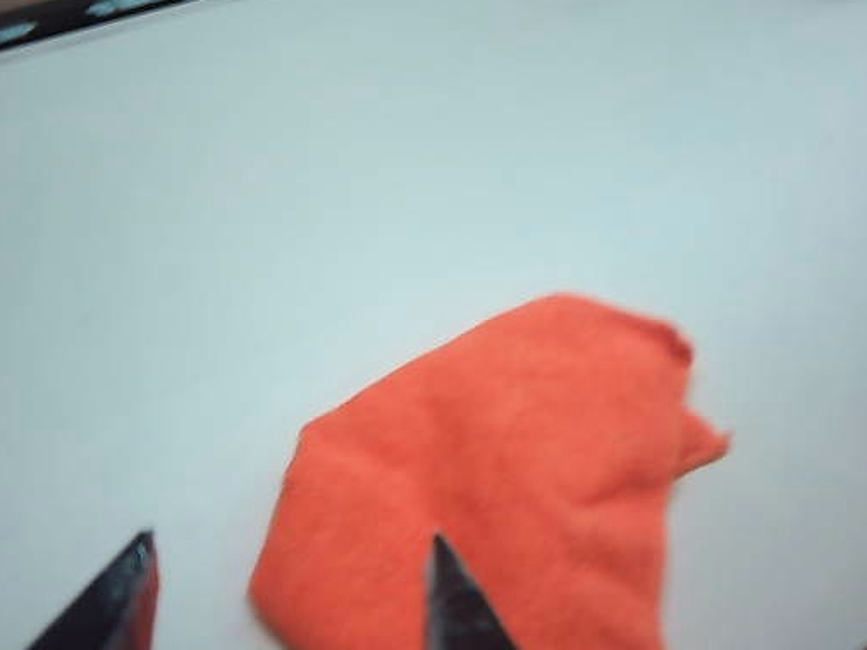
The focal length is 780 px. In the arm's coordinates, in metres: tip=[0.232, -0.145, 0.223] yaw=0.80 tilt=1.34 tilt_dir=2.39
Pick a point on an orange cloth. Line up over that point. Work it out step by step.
Orange cloth: at (523, 490)
Where the gripper would land: below the picture
Error right in the picture ~ 0.054 m
Error up in the picture ~ 0.111 m
Picture right, in the arm's axes = (cos(yaw), sin(yaw)) = (cos(0.80), sin(0.80)) = (0.697, 0.717)
Picture up, in the arm's axes = (-sin(yaw), cos(yaw)) = (-0.717, 0.697)
Move = error right * picture right + error up * picture up = 0.054 * (0.697, 0.717) + 0.111 * (-0.717, 0.697) = (-0.042, 0.116) m
Goal = tip + move = (0.232, -0.145) + (-0.042, 0.116) = (0.190, -0.029) m
Length of the move = sqrt((-0.042)**2 + 0.116**2) = 0.123 m
Lined up already (within 0.02 m)? 0.123 >= 0.02, so no
